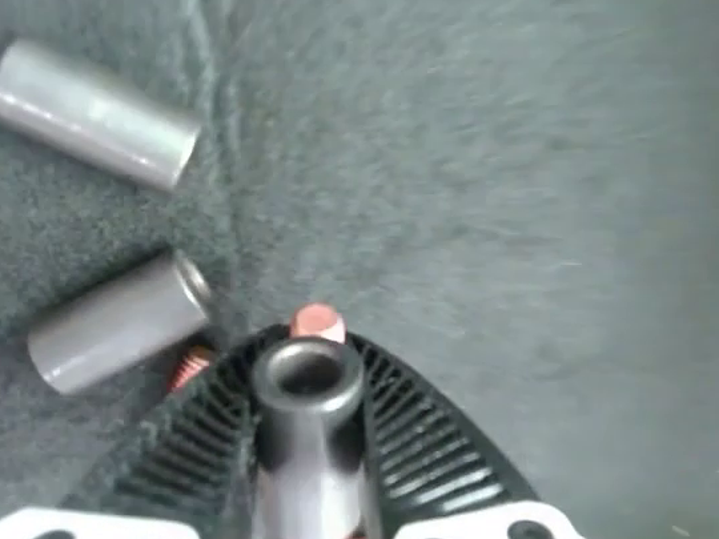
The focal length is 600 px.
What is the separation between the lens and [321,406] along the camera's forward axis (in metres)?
0.10

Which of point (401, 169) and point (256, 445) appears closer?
point (256, 445)

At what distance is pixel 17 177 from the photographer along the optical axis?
0.397 feet

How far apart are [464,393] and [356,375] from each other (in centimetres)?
7.2

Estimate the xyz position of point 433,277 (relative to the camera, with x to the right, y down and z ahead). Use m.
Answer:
(0.018, 0.002, 0.150)

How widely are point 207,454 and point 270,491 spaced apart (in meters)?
0.02

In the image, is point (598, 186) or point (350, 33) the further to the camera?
point (598, 186)

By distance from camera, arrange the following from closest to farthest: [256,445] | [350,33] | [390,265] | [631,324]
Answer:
[256,445] → [350,33] → [390,265] → [631,324]

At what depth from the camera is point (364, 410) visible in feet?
0.33

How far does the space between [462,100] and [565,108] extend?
0.03 metres

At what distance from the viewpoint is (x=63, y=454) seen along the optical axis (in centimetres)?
14.6

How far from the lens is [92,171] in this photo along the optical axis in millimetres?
124

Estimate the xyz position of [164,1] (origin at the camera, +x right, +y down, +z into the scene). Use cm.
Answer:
(-3.8, -5.1, 11.5)

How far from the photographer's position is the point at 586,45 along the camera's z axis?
0.14 meters

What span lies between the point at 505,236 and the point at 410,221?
25mm

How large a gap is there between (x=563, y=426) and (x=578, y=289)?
44 mm

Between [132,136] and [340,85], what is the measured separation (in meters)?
0.04

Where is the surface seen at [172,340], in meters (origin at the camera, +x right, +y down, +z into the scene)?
(-0.040, 0.015, 0.128)

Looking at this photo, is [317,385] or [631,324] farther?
[631,324]

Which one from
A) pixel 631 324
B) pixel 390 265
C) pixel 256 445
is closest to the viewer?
pixel 256 445

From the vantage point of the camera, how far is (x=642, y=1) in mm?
135

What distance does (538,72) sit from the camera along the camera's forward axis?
5.34 inches

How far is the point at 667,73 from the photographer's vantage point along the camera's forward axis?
0.468 feet
